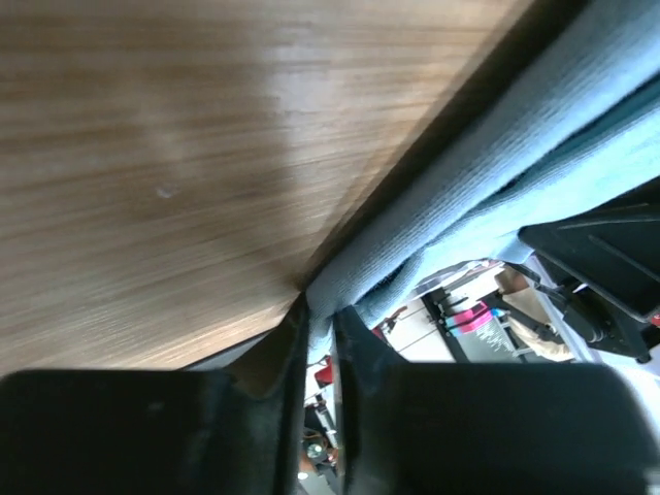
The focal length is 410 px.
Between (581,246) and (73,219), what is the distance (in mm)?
257

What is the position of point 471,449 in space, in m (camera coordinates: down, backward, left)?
(0.015, -0.030, -0.011)

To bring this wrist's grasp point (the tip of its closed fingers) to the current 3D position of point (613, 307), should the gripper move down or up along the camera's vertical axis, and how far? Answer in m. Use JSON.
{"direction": "down", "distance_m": 0.035}

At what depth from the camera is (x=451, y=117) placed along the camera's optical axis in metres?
0.060

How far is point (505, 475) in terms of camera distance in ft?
0.095

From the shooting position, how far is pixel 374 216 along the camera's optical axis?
0.303ft

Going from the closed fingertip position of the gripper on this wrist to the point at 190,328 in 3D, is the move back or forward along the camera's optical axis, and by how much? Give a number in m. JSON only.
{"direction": "back", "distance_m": 0.042}

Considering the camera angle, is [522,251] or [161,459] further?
[522,251]

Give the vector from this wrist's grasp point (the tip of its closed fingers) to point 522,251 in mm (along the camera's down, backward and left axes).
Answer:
(-17, -104, -123)

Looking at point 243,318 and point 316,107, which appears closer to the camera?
point 316,107

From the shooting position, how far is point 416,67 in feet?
0.141

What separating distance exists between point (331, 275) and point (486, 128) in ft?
0.192

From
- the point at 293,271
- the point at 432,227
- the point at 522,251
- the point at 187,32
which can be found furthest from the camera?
the point at 522,251

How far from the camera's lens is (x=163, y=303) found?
2.96 inches

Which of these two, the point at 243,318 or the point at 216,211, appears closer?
the point at 216,211

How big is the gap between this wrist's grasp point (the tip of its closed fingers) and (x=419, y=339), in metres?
2.812

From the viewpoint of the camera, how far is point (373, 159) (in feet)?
0.201

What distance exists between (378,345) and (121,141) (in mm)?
74

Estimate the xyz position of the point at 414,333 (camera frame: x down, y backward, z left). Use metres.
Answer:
(0.587, -2.840, -0.582)

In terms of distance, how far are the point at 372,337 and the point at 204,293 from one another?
0.137ft

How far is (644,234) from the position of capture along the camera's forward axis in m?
0.223

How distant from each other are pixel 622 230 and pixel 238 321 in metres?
0.218

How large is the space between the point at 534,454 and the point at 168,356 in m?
0.122

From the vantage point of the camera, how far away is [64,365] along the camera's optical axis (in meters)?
0.082

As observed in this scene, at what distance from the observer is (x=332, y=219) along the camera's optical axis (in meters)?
0.080

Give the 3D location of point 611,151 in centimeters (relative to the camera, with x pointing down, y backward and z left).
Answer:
(-2.6, -10.4, -7.3)

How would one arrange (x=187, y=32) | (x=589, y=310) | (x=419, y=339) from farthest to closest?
(x=419, y=339) → (x=589, y=310) → (x=187, y=32)
